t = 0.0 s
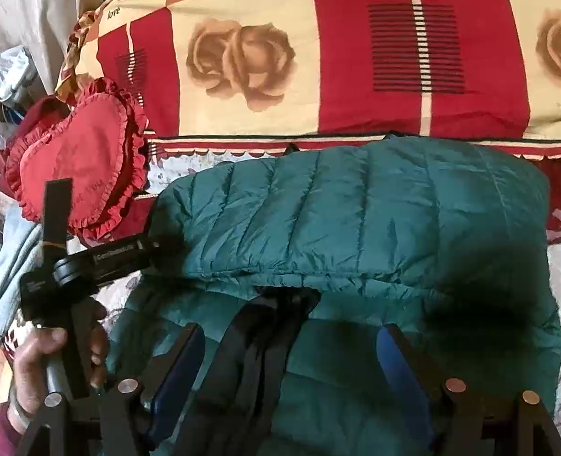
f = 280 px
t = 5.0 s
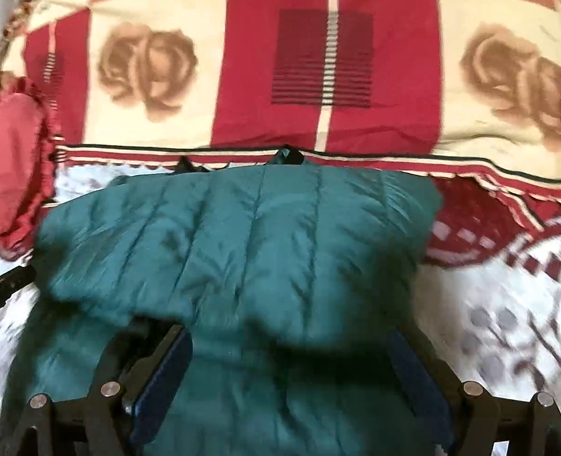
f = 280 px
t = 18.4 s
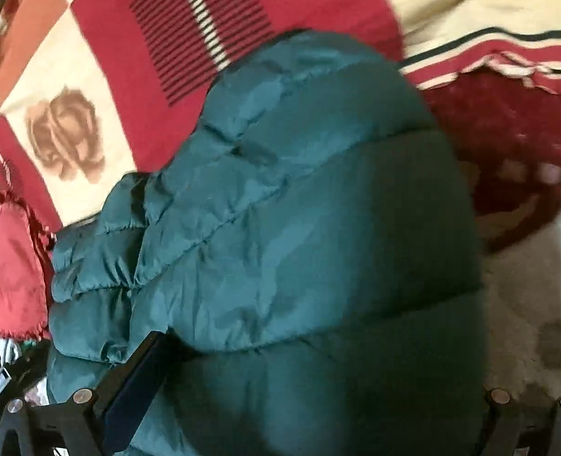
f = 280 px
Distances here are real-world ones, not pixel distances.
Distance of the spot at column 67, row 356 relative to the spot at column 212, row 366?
14.5 centimeters.

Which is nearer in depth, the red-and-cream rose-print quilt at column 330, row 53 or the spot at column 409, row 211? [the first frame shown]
The spot at column 409, row 211.

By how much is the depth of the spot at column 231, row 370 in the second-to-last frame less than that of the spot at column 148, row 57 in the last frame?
4.1 centimeters.

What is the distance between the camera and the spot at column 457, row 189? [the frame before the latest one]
29.4 centimeters.

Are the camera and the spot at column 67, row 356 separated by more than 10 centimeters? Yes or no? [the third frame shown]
Yes.

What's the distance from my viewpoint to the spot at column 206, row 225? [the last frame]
11.7 centimeters.

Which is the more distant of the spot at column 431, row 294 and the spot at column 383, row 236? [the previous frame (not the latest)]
The spot at column 431, row 294.

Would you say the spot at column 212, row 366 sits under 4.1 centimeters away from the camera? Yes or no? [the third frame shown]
No.

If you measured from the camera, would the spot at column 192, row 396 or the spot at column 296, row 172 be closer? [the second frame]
The spot at column 192, row 396.

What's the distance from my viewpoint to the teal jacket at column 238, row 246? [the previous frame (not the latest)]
20.4 centimeters.

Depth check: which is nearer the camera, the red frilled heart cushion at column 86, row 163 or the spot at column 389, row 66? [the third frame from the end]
The spot at column 389, row 66.

